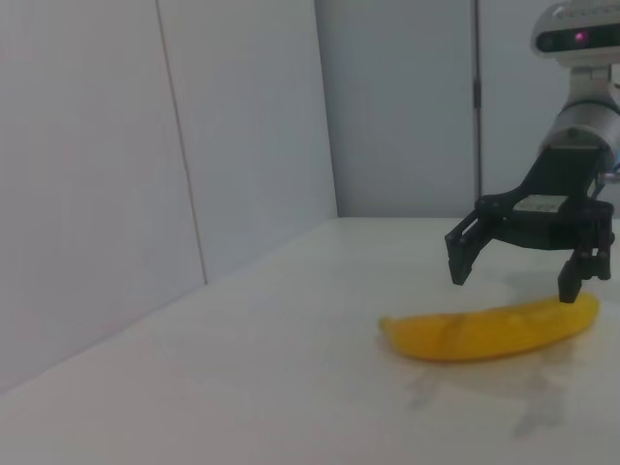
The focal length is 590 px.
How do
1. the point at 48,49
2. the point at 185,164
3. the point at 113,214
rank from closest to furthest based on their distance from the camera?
the point at 48,49
the point at 113,214
the point at 185,164

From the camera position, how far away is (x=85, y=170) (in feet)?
1.793

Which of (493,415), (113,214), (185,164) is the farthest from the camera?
(185,164)

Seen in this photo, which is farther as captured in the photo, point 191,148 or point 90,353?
point 191,148

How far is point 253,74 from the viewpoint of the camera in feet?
2.507

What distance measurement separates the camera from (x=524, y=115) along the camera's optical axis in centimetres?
81.3

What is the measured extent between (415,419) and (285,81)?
22.33 inches

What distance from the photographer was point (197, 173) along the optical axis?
0.678 m

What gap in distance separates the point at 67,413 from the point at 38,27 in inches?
12.39

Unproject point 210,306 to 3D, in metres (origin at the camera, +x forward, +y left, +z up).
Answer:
(0.633, 0.099, -0.077)

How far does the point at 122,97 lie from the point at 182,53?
104mm

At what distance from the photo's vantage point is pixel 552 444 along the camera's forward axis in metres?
0.342

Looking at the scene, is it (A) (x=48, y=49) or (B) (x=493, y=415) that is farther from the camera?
(A) (x=48, y=49)

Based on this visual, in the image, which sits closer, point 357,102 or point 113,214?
point 113,214

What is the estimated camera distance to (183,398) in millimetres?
447

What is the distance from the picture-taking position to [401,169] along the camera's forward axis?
3.018 ft

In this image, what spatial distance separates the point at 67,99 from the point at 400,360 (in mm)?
364

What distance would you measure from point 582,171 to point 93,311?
0.435 metres

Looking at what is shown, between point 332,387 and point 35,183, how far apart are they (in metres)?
0.301

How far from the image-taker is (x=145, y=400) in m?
0.451

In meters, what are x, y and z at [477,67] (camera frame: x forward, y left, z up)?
(0.825, -0.241, 0.233)

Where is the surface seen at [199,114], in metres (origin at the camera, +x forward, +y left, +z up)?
(0.676, 0.119, 0.138)

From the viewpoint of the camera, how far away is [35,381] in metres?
0.508
